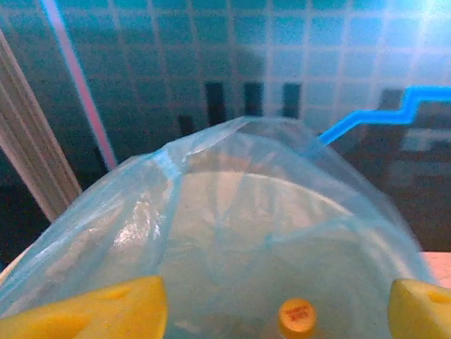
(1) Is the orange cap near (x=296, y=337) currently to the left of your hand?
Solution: No.
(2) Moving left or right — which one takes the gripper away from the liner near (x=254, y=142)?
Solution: Right.
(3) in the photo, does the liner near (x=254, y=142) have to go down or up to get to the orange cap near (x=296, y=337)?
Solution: Down.
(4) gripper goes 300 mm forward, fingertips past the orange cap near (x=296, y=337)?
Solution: Yes.
